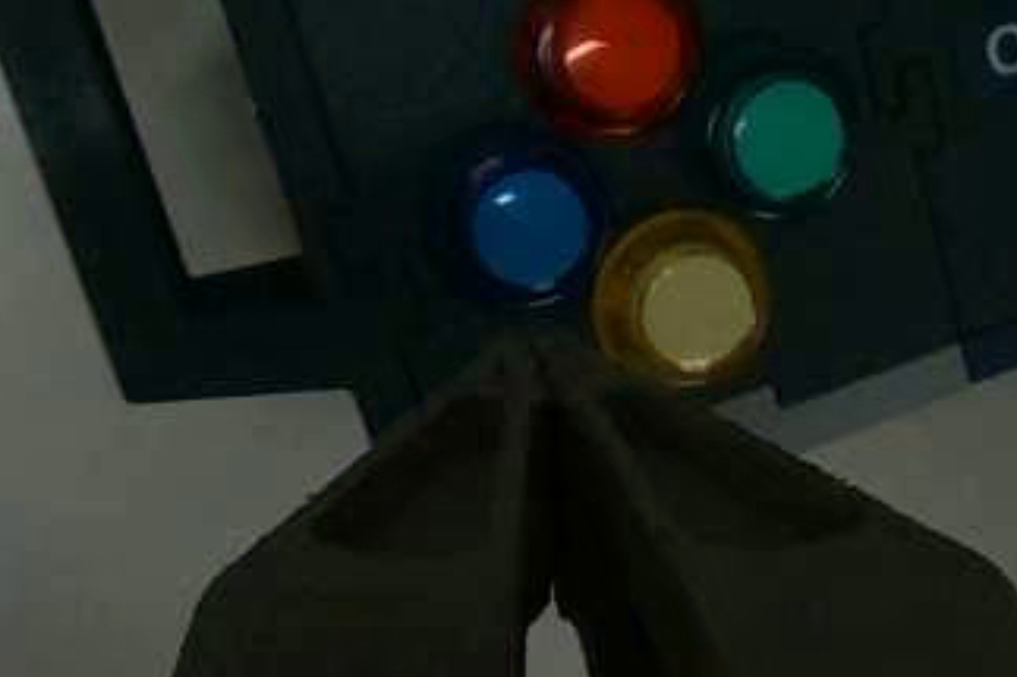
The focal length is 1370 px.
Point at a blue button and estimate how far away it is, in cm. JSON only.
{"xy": [527, 225], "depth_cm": 23.1}
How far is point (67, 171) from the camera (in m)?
0.23
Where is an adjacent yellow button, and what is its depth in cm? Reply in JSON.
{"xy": [684, 300], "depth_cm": 23.8}
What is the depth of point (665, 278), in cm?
23.7
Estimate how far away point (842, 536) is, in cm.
9.0
